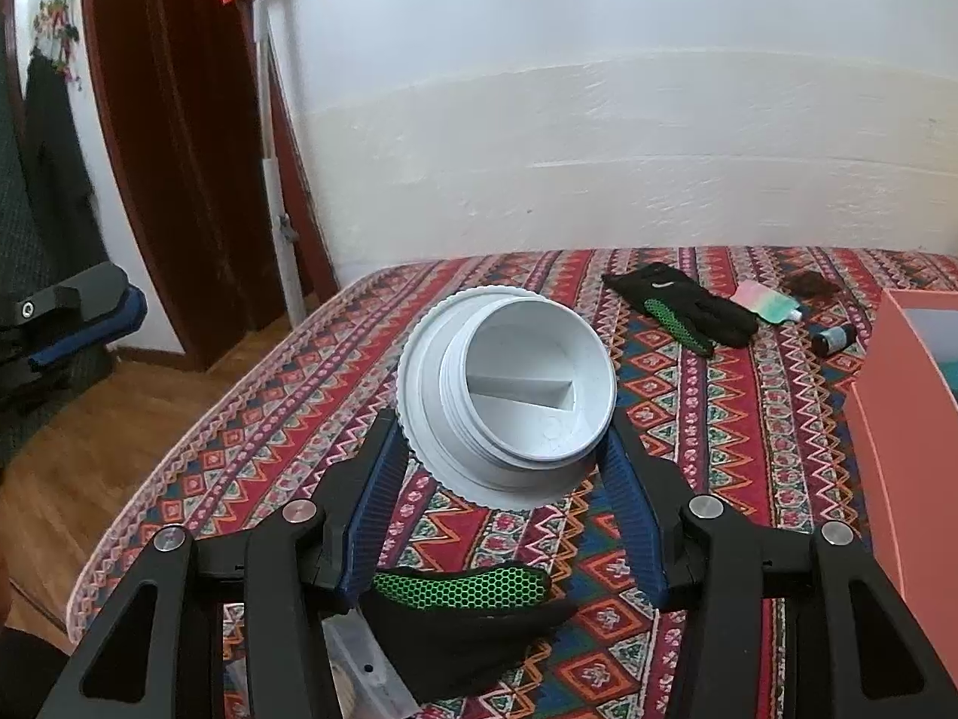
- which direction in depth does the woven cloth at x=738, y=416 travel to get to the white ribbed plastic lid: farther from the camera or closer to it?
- closer
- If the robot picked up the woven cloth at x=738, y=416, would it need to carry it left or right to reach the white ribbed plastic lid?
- left
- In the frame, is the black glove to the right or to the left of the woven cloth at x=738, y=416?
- left
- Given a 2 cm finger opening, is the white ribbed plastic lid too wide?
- yep
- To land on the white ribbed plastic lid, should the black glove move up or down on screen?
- up
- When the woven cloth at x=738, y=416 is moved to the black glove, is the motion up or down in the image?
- down
